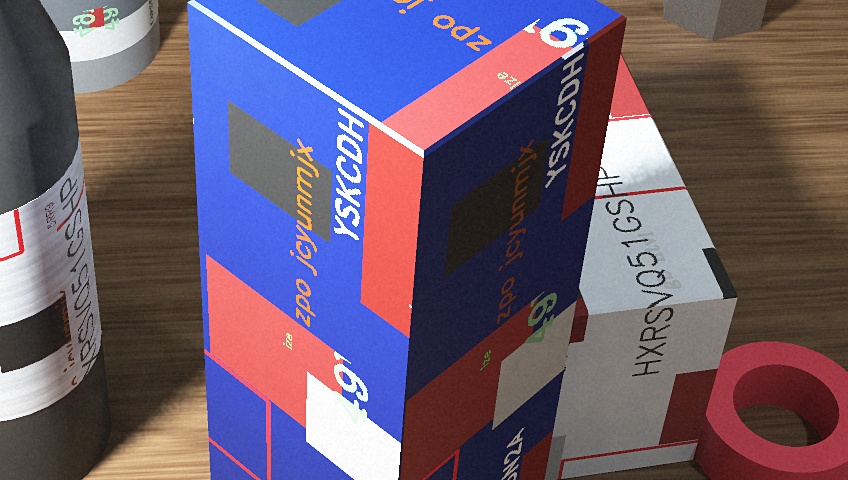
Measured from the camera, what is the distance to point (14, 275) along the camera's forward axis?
1.392 ft

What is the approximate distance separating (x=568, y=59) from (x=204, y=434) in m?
0.22

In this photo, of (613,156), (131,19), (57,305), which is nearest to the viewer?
(57,305)

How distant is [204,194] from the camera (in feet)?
1.23

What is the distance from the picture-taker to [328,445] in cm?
39.3

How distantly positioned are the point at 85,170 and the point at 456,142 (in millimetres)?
300

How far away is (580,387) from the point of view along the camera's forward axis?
47.6 cm

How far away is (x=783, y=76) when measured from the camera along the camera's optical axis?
25.60 inches

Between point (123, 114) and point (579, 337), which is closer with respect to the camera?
point (579, 337)

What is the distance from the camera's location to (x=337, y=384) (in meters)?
0.38

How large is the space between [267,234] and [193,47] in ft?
0.14

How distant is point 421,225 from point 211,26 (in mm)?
60

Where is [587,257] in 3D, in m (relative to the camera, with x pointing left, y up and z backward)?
(-0.045, -0.005, -0.468)

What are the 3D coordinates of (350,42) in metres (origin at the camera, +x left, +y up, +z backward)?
(0.014, 0.039, -0.332)

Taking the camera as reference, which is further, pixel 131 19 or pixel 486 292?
pixel 131 19

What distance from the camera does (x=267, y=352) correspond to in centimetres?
39.1

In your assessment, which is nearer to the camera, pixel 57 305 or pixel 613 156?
pixel 57 305

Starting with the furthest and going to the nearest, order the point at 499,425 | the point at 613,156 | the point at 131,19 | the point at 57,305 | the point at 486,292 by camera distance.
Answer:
the point at 131,19 → the point at 613,156 → the point at 57,305 → the point at 499,425 → the point at 486,292

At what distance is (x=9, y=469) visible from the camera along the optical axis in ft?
1.55

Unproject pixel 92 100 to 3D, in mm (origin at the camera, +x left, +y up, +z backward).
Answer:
(121, 51, -616)

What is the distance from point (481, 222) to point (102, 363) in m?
0.18

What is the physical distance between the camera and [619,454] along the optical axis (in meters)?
0.50

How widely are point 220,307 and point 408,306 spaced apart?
7.2 centimetres
